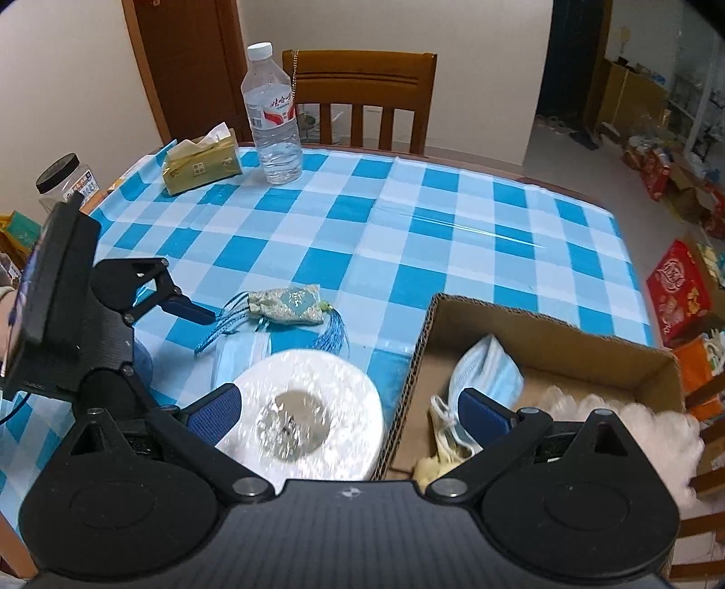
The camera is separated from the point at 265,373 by 20.1 centimetres.
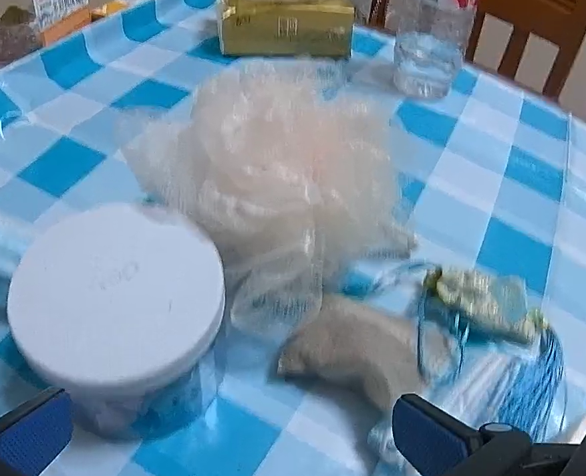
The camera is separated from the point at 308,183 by 22.8 centimetres.
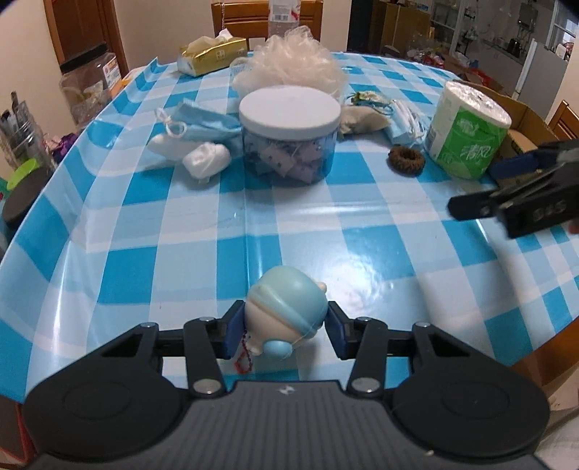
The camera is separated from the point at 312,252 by 22.4 centimetres.
